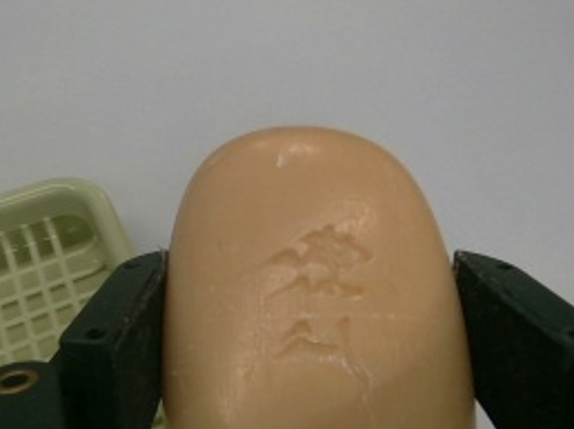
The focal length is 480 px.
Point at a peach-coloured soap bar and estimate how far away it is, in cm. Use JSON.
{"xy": [317, 374], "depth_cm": 7.3}
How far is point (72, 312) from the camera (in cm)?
17.6
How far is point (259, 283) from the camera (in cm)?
8.1
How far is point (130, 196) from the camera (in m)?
0.224
